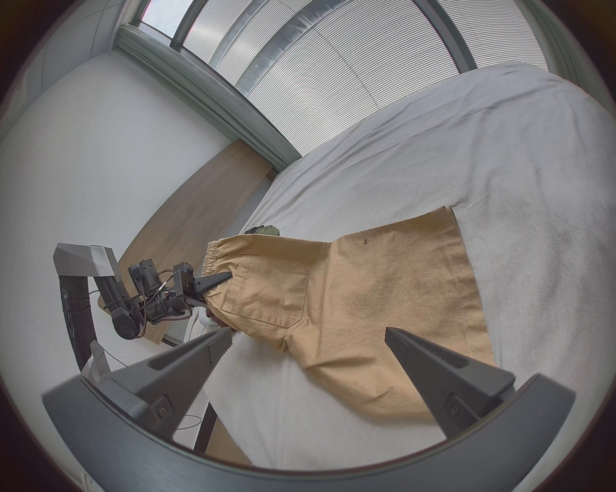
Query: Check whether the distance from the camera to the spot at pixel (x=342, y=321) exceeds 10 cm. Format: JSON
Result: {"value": true}
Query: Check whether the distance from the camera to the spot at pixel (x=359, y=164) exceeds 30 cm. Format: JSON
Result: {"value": true}
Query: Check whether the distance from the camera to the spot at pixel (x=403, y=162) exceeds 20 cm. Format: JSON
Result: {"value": true}
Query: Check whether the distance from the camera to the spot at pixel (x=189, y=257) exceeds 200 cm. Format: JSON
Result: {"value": false}
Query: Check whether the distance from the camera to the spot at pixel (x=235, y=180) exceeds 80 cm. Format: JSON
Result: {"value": true}
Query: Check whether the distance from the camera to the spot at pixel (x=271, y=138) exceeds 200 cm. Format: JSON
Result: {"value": false}
